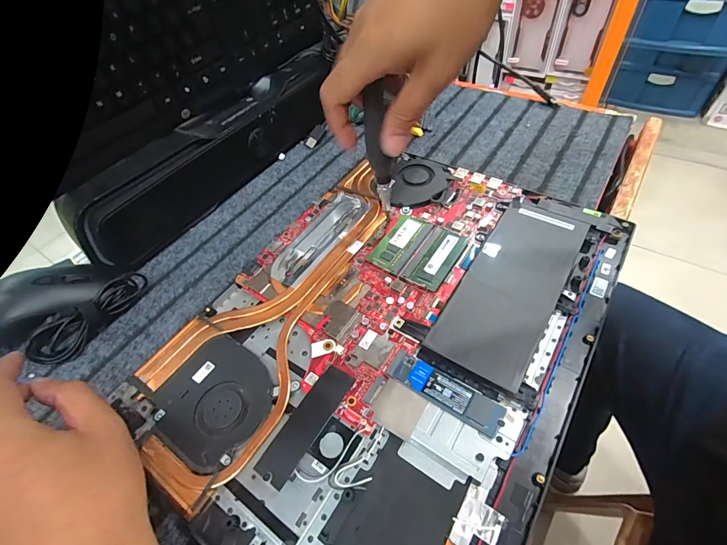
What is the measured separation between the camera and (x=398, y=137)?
26.1 centimetres

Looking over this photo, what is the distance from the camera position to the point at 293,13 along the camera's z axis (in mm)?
434

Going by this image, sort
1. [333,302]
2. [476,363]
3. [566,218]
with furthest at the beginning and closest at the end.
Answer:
[566,218] > [333,302] > [476,363]

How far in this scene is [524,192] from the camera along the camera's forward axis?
0.380 meters

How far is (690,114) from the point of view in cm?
181.5

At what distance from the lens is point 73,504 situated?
0.584 feet

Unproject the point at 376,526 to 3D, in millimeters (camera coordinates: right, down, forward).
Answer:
(8, 151, 215)

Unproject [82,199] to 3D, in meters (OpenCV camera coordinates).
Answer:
(-0.257, -0.067, 0.331)

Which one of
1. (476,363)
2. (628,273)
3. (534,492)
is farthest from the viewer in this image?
(628,273)

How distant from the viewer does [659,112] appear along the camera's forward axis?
6.164ft

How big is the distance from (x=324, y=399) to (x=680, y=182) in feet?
6.192

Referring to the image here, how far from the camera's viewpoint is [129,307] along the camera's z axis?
34.9cm

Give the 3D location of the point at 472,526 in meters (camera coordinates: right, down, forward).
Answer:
(0.063, 0.148, 0.211)

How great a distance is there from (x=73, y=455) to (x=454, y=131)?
495mm

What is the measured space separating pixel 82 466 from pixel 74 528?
1.08 inches

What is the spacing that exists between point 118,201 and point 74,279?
3.41 inches

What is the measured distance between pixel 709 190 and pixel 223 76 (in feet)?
6.177

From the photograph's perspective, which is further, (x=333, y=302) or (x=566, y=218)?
(x=566, y=218)

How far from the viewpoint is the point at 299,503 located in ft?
0.740

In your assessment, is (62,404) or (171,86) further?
(171,86)

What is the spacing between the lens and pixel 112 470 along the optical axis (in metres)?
0.197

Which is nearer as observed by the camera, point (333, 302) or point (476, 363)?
point (476, 363)

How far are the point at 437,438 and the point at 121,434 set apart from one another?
19.4cm
